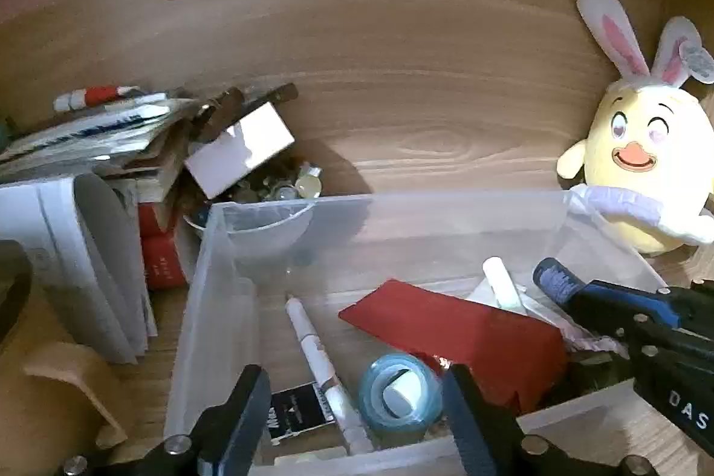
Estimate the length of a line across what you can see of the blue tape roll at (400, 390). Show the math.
Real span ~ 3.8 cm
Opposite edges: (400, 352), (400, 432)
Apparent span = 432 - 352 = 80 px
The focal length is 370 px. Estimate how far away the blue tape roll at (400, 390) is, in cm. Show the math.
Distance from the camera = focal length * real span / apparent span = 370 * 3.8 / 80 = 17.6 cm
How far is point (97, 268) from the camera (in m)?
0.16
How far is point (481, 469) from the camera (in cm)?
7.6
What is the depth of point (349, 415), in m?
0.17
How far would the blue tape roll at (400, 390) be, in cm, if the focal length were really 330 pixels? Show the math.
Distance from the camera = focal length * real span / apparent span = 330 * 3.8 / 80 = 15.7 cm
